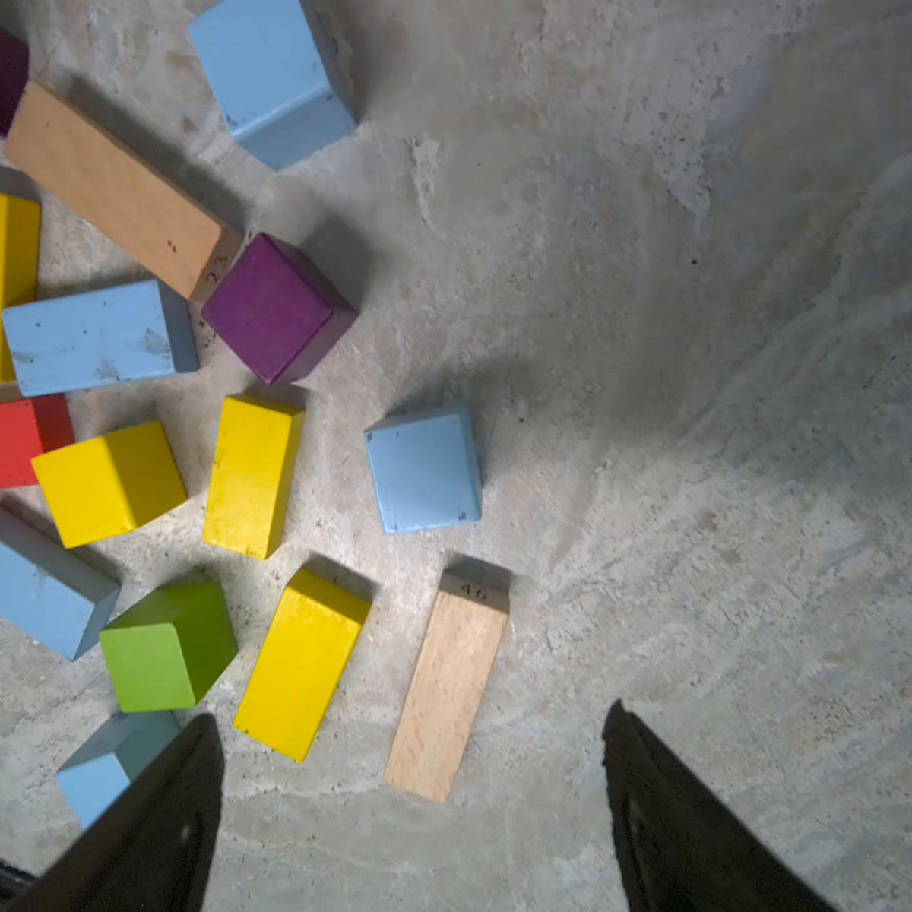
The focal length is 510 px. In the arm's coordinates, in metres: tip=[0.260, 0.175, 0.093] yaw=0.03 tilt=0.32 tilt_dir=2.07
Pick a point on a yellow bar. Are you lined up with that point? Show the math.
Yellow bar: at (251, 473)
Where the gripper would land: (442, 553)
Offset right in the picture ≈ -0.065 m
Offset up in the picture ≈ 0.028 m
Picture right, in the arm's axes = (cos(yaw), sin(yaw)) = (cos(0.03), sin(0.03)) = (1.000, 0.030)
Picture up, in the arm's axes = (-sin(yaw), cos(yaw)) = (-0.030, 1.000)
Move = offset right × picture right + offset up × picture up = -0.065 × (1.000, 0.030) + 0.028 × (-0.030, 1.000) = (-0.066, 0.026) m
Target = tip + move = (0.260, 0.175) + (-0.066, 0.026) = (0.194, 0.201) m
Length of the move = √((-0.066)² + 0.026²) = 0.071 m
Lined up (within 0.02 m)? 0.071 ≥ 0.02, so no
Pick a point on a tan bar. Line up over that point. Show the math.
Tan bar: at (448, 679)
Where the gripper would land: (442, 553)
Offset right in the picture ≈ 0.004 m
Offset up in the picture ≈ -0.037 m
Picture right, in the arm's axes = (cos(yaw), sin(yaw)) = (cos(0.03), sin(0.03)) = (1.000, 0.030)
Picture up, in the arm's axes = (-sin(yaw), cos(yaw)) = (-0.030, 1.000)
Move = offset right × picture right + offset up × picture up = 0.004 × (1.000, 0.030) + (-0.037) × (-0.030, 1.000) = (0.005, -0.037) m
Target = tip + move = (0.260, 0.175) + (0.005, -0.037) = (0.265, 0.138) m
Length of the move = √(0.005² + (-0.037)²) = 0.037 m
Lined up before moving (within 0.02 m)? 0.037 ≥ 0.02, so no
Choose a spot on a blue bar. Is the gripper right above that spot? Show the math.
Blue bar: at (97, 339)
Where the gripper would land: (442, 553)
Offset right in the picture ≈ -0.116 m
Offset up in the picture ≈ 0.070 m
Picture right, in the arm's axes = (cos(yaw), sin(yaw)) = (cos(0.03), sin(0.03)) = (1.000, 0.030)
Picture up, in the arm's axes = (-sin(yaw), cos(yaw)) = (-0.030, 1.000)
Move = offset right × picture right + offset up × picture up = -0.116 × (1.000, 0.030) + 0.070 × (-0.030, 1.000) = (-0.118, 0.067) m
Target = tip + move = (0.260, 0.175) + (-0.118, 0.067) = (0.142, 0.242) m
Length of the move = √((-0.118)² + 0.067²) = 0.136 m
Lined up (within 0.02 m)? 0.136 ≥ 0.02, so no
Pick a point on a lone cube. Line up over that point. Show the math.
Lone cube: at (424, 470)
Where the gripper would land: (442, 553)
Offset right in the picture ≈ -0.004 m
Offset up in the picture ≈ 0.035 m
Picture right, in the arm's axes = (cos(yaw), sin(yaw)) = (cos(0.03), sin(0.03)) = (1.000, 0.030)
Picture up, in the arm's axes = (-sin(yaw), cos(yaw)) = (-0.030, 1.000)
Move = offset right × picture right + offset up × picture up = -0.004 × (1.000, 0.030) + 0.035 × (-0.030, 1.000) = (-0.005, 0.035) m
Target = tip + move = (0.260, 0.175) + (-0.005, 0.035) = (0.255, 0.210) m
Length of the move = √((-0.005)² + 0.035²) = 0.035 m
Lined up before moving (within 0.02 m)? 0.035 ≥ 0.02, so no
